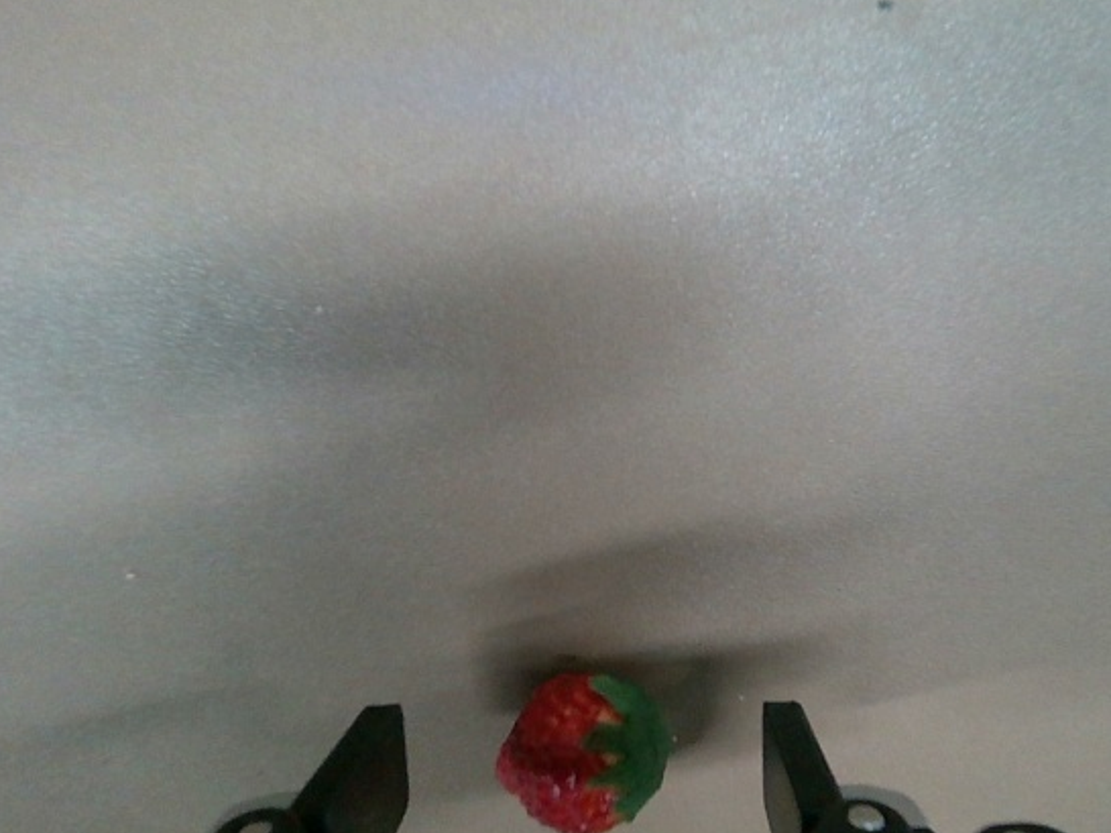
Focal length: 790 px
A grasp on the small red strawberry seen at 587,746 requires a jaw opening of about 3.1 cm.
